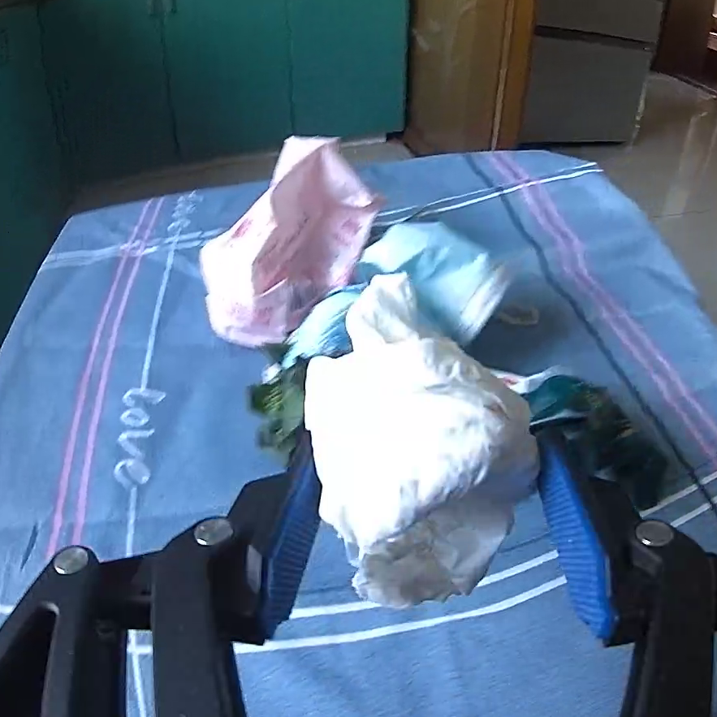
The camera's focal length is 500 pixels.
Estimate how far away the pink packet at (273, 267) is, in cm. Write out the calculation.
Actual size ~ 13.6 cm
Opposite edges: (220, 337), (351, 167)
Size in pixels = sqrt((351 - 220)**2 + (337 - 167)**2) = 215 px
Distance from the camera = focal length * actual size / size in pixels = 500 * 13.6 / 215 = 31.6 cm
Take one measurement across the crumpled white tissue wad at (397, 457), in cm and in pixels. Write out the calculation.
Actual size ~ 4.9 cm
Opposite edges: (328, 523), (489, 370)
Size in pixels = sqrt((489 - 328)**2 + (523 - 370)**2) = 222 px
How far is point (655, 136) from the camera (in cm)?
230.2
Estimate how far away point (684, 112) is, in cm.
286.1
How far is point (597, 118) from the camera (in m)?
1.940
